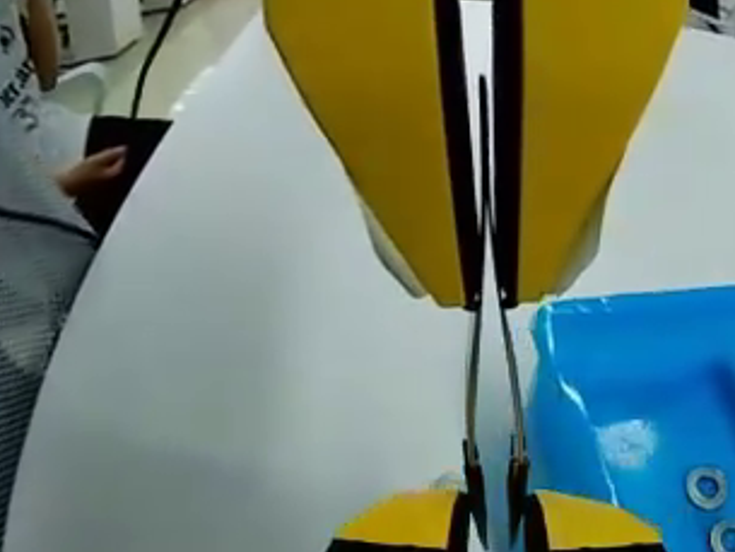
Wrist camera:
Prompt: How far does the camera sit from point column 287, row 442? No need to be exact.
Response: 20 centimeters

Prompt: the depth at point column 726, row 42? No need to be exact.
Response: 64 centimeters

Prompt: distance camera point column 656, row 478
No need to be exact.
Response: 17 centimeters

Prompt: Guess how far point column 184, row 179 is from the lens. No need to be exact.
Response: 34 centimeters

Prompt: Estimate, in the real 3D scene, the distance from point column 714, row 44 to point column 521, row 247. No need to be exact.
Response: 83 centimeters

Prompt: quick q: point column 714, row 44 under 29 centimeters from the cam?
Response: no

